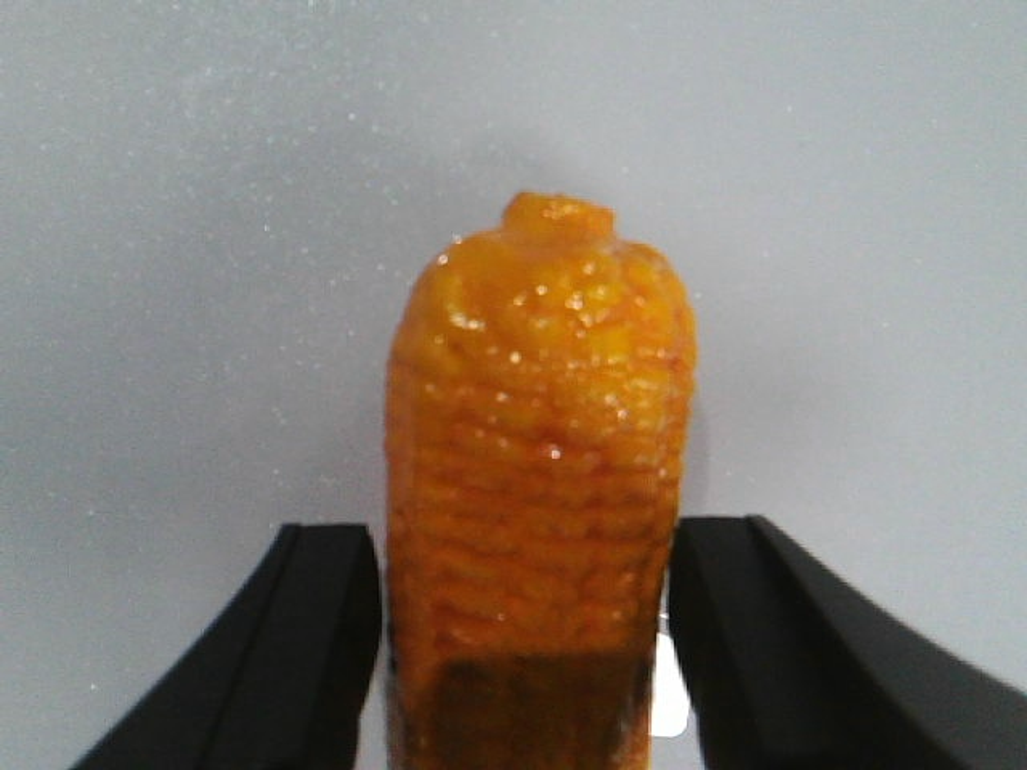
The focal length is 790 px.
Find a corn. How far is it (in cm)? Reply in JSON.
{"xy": [543, 356], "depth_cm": 9.2}
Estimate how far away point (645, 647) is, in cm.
10.4
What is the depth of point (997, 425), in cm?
14.8
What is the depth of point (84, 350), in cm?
13.8
